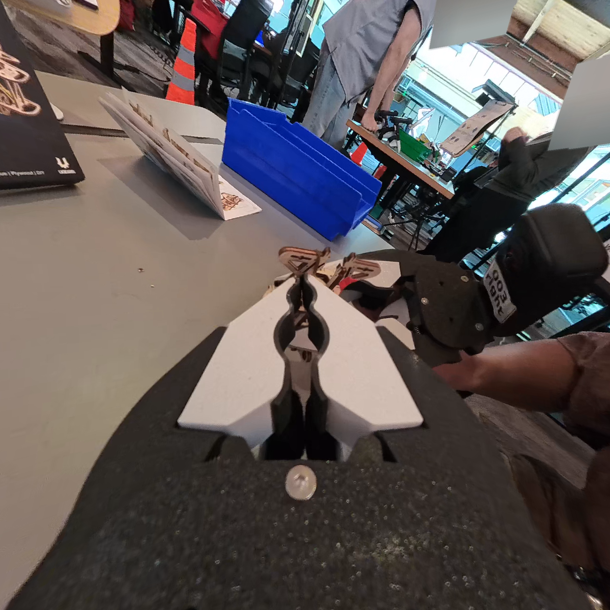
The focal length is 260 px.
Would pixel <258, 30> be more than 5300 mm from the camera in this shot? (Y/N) N
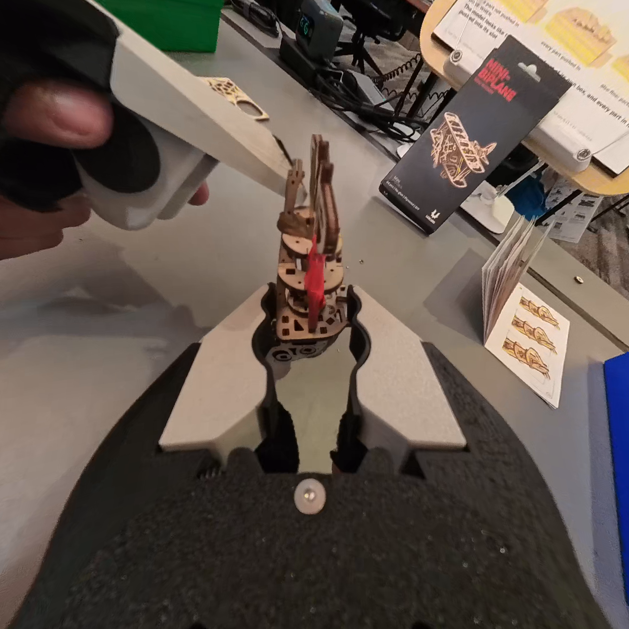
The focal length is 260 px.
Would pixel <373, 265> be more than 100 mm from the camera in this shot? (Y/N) Y
